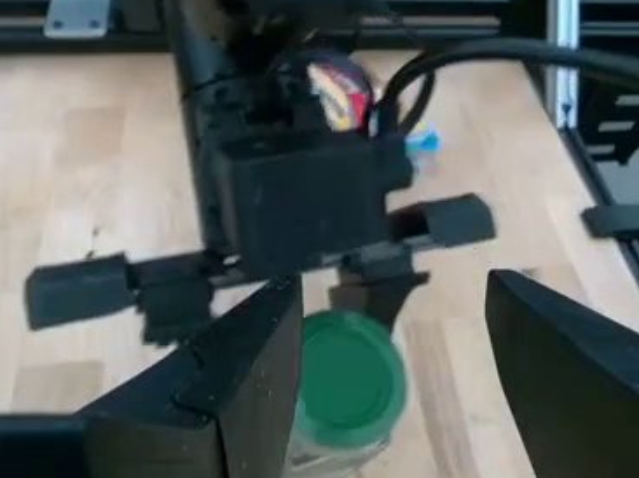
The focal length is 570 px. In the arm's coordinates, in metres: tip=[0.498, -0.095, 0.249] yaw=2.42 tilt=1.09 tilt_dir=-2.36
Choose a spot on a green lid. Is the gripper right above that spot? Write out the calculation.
Green lid: at (355, 379)
Spot straight below the gripper: (340, 434)
Gap right in the picture ≈ 0.005 m
Gap up in the picture ≈ 0.016 m
Picture right, in the arm's axes = (cos(yaw), sin(yaw)) = (cos(2.42), sin(2.42)) = (-0.751, 0.661)
Picture up, in the arm's axes = (-sin(yaw), cos(yaw)) = (-0.661, -0.751)
Move = gap right * picture right + gap up * picture up = 0.005 * (-0.751, 0.661) + 0.016 * (-0.661, -0.751) = (-0.014, -0.009) m
Goal = tip + move = (0.498, -0.095) + (-0.014, -0.009) = (0.484, -0.104) m
Distance to move = sqrt((-0.014)^2 + (-0.009)^2) = 0.017 m
Lined up (within 0.02 m)? 0.017 < 0.02, so yes
